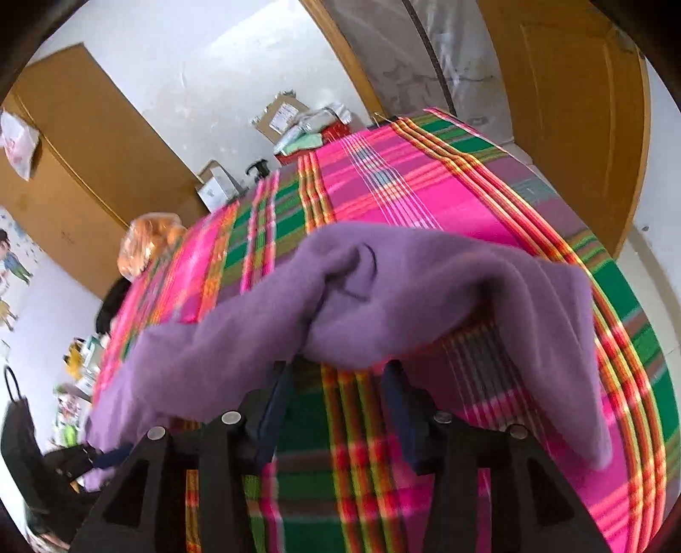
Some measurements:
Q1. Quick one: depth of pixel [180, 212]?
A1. 105.6 centimetres

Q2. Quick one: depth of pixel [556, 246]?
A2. 11.7 centimetres

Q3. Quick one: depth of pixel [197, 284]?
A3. 29.2 centimetres

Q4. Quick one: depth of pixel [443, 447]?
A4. 6.3 centimetres

